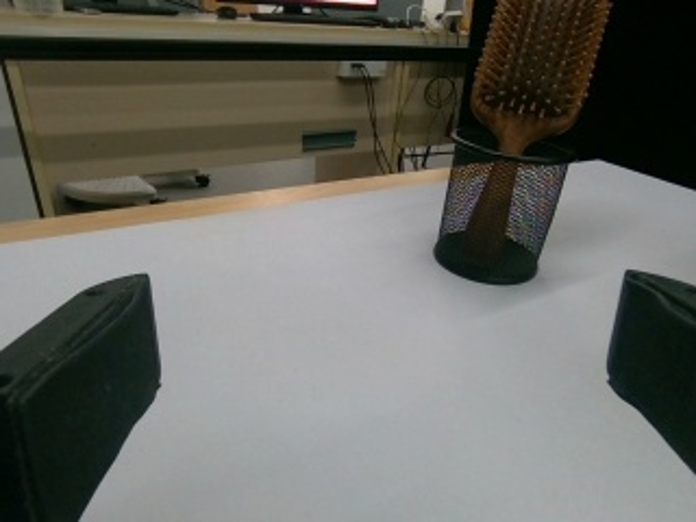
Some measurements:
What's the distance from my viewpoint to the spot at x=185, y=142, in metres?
1.42

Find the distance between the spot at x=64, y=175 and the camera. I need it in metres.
1.29

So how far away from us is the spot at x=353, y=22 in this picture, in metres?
1.71

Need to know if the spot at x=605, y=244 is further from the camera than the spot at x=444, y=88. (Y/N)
N

